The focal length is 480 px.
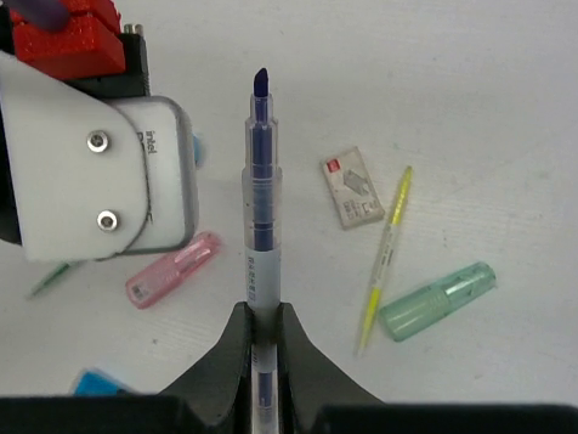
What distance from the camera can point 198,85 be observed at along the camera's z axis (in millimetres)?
398

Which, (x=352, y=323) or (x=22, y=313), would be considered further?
(x=22, y=313)

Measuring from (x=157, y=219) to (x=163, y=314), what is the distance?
0.910 ft

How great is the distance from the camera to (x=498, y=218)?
1.141ft

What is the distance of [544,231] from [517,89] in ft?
0.343

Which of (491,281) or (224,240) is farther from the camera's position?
(224,240)

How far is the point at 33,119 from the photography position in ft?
0.385

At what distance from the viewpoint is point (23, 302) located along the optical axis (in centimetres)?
40.5

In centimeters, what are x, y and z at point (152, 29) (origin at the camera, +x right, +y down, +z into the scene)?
(-11.7, -15.9, 41.1)

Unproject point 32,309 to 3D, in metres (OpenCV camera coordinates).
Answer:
(-0.225, 0.080, 0.403)

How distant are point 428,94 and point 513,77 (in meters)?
0.060

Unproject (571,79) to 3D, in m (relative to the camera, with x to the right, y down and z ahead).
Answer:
(0.200, -0.097, 0.350)

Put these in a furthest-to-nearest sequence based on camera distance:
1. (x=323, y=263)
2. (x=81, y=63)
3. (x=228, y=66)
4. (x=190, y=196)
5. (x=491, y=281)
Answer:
1. (x=228, y=66)
2. (x=323, y=263)
3. (x=491, y=281)
4. (x=190, y=196)
5. (x=81, y=63)

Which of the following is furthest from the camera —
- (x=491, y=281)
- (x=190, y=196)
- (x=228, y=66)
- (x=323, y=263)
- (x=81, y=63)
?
(x=228, y=66)

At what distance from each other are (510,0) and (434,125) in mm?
106

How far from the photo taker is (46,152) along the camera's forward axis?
4.65 inches

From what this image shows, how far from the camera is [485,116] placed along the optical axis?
0.357 metres

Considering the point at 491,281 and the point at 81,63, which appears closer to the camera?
the point at 81,63

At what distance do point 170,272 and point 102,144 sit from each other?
267mm

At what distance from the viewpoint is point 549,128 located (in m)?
0.349

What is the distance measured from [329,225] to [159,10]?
23.5 centimetres

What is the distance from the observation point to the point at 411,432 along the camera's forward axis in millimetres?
32

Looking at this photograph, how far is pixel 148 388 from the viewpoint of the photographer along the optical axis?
377 millimetres
